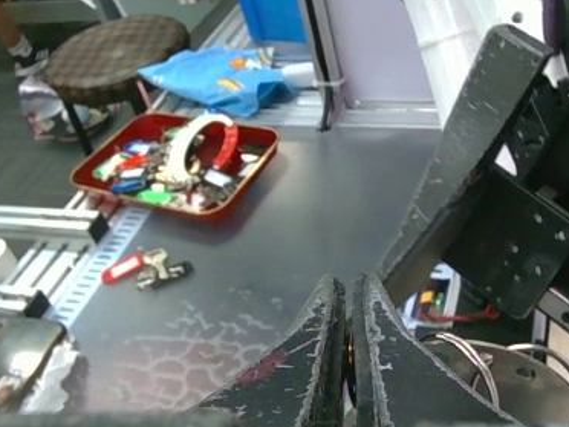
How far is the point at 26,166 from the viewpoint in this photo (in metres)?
2.572

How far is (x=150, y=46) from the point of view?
1520 mm

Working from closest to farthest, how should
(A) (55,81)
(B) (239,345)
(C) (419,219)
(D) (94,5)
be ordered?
1. (C) (419,219)
2. (B) (239,345)
3. (A) (55,81)
4. (D) (94,5)

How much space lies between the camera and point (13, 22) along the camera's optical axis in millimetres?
3070

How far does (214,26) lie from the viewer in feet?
4.280

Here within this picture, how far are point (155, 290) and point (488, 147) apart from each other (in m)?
0.558

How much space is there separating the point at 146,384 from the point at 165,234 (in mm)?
205

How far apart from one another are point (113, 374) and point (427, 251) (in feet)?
1.617

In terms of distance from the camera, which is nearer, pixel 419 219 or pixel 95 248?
pixel 419 219

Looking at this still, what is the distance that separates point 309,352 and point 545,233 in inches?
6.30

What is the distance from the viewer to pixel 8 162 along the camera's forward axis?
2619 mm

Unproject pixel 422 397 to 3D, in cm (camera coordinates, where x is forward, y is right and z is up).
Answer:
(8.0, 1.7, -2.3)

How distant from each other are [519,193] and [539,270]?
30 millimetres

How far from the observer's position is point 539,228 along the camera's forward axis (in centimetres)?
23.0

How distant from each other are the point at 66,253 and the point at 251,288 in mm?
251

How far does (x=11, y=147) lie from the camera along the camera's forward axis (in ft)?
8.898

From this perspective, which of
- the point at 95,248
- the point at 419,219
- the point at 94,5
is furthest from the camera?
the point at 94,5

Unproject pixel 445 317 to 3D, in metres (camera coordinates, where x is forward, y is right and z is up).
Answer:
(0.591, 0.148, -0.095)

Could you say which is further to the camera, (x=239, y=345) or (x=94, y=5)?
(x=94, y=5)

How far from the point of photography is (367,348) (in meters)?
0.101

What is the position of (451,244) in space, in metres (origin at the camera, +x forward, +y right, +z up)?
(0.256, 0.066, -0.012)

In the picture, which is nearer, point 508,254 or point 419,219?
point 419,219

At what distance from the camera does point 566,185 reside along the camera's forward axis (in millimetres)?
229
